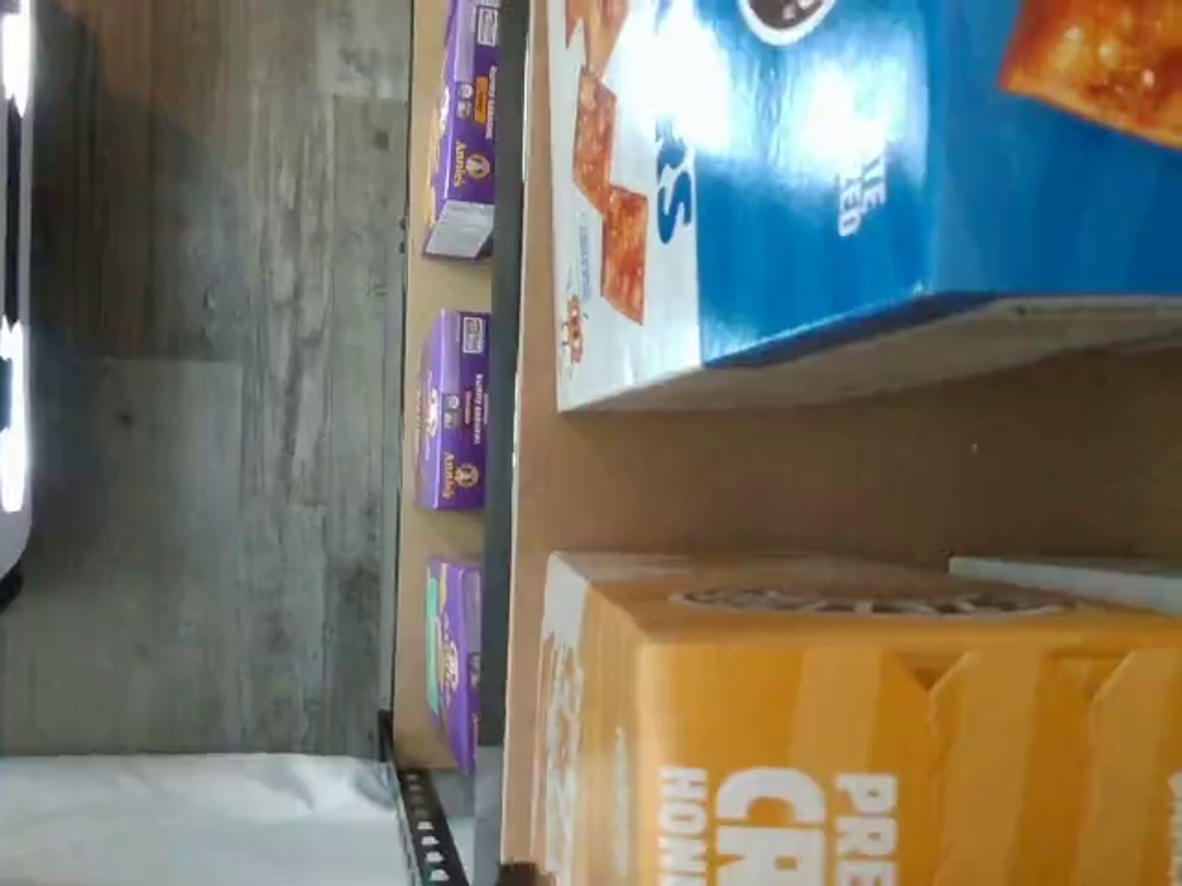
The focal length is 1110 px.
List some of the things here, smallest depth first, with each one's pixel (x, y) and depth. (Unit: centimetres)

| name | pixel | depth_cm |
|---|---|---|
| blue cracker box | [756, 202] | 16.9 |
| purple box | [451, 434] | 76.8 |
| purple box | [460, 200] | 78.0 |
| purple box | [455, 589] | 79.0 |

